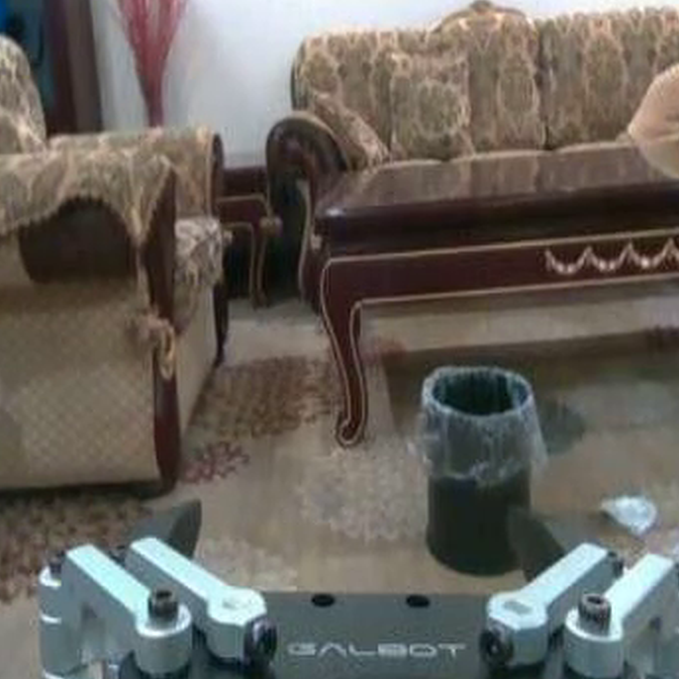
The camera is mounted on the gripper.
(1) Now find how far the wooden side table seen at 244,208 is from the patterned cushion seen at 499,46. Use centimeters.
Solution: The real-world distance between the patterned cushion seen at 499,46 and the wooden side table seen at 244,208 is approximately 147.3 centimeters.
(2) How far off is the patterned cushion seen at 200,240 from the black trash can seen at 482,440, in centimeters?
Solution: The real-world distance between the black trash can seen at 482,440 and the patterned cushion seen at 200,240 is approximately 101.2 centimeters.
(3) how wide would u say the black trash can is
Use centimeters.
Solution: In reality, the black trash can is 19.4 centimeters wide.
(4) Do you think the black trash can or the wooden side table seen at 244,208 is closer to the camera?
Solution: Of the black trash can and the wooden side table seen at 244,208, the camera is closer to the black trash can.
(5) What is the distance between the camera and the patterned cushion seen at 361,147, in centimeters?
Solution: From the viewpoint of this photo, the patterned cushion seen at 361,147 is 281.9 centimeters away.
